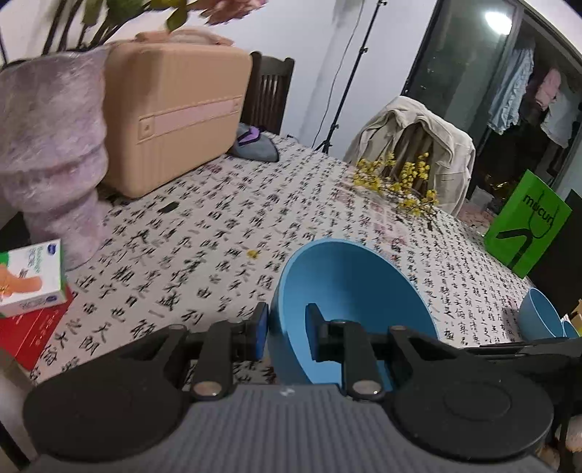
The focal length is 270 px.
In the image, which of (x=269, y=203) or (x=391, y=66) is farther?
(x=391, y=66)

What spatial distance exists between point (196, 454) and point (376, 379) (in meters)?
0.05

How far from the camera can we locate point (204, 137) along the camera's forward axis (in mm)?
457

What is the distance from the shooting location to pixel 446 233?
2.086 ft

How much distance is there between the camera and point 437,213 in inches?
28.50

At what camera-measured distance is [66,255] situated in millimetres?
239

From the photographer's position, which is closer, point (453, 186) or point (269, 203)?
point (269, 203)

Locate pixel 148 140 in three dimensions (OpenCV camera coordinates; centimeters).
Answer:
(-19.6, -14.3, 32.7)

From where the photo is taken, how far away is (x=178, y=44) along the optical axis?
0.28 meters

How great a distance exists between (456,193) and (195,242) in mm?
1332

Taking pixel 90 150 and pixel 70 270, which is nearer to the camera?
pixel 90 150

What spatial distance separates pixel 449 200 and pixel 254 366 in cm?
135.3

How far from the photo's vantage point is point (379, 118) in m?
1.16

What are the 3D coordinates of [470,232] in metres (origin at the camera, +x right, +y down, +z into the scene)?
(0.568, -0.030, 0.712)

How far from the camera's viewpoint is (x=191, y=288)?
0.30 metres

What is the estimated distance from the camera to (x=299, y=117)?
1.69 meters

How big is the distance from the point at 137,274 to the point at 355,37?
72.06 inches
